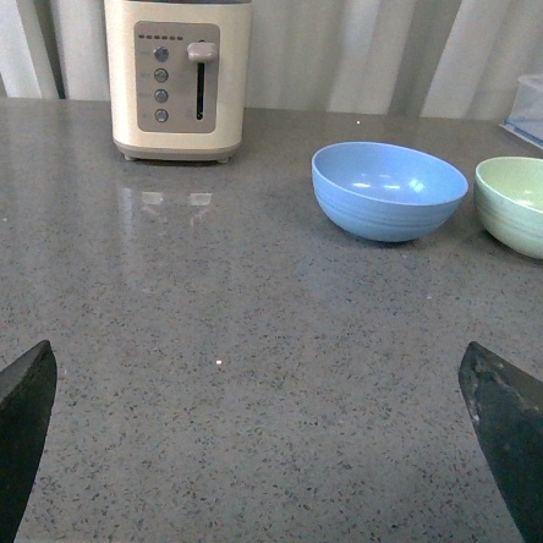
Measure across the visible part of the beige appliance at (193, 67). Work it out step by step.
Physical span ≈ 14.2 cm
Edge pixels: (109, 67), (246, 67)
Apparent span = 246 - 109 = 137 px
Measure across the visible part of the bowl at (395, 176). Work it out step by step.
Physical span ≈ 11.5 cm
Edge pixels: (313, 180), (457, 204)
Apparent span = sqrt((457 - 313)^2 + (204 - 180)^2) = 146 px
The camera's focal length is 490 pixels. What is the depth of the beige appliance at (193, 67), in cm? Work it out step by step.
Depth = focal length * physical span / apparent span = 490 * 14.2 / 137 = 50.8 cm
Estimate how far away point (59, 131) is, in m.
0.65
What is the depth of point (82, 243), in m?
0.42
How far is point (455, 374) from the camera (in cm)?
30.4
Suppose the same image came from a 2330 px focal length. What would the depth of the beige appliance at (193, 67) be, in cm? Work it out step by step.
Depth = focal length * physical span / apparent span = 2330 * 14.2 / 137 = 241.5 cm
